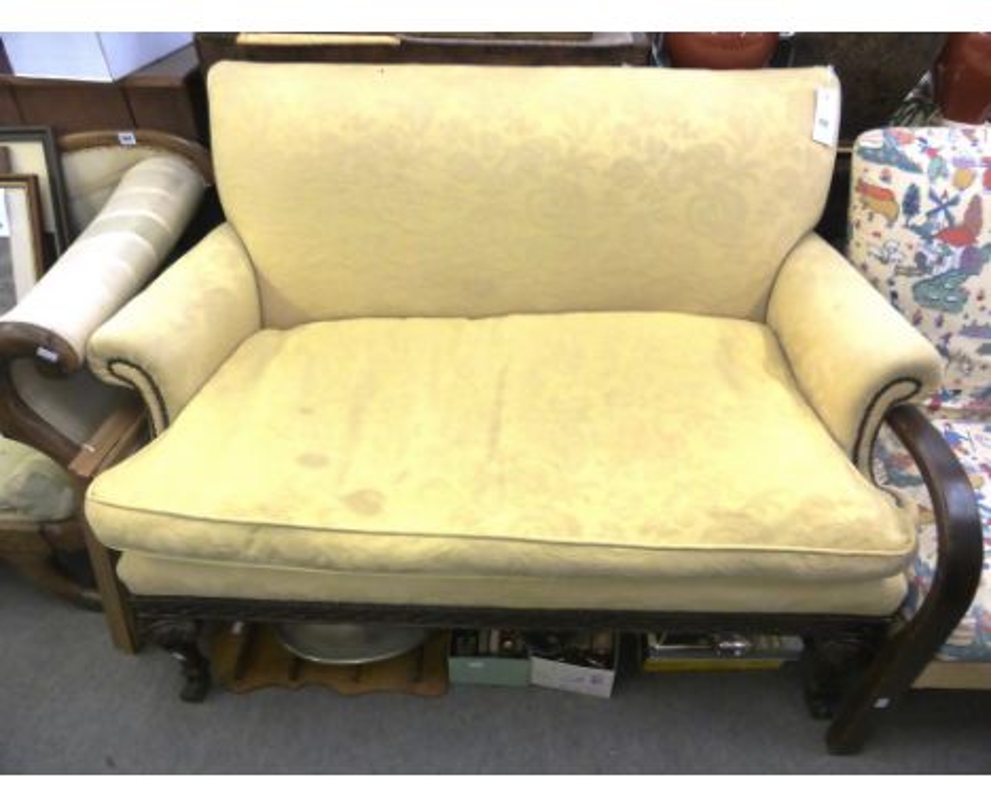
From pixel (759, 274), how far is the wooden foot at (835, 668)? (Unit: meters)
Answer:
about 0.69 meters
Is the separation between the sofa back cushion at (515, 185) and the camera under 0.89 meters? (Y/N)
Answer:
N
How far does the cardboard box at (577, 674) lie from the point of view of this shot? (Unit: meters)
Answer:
about 1.58 meters
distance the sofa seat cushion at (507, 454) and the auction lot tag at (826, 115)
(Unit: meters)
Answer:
about 0.83 meters
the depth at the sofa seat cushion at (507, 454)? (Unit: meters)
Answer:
about 1.44 meters
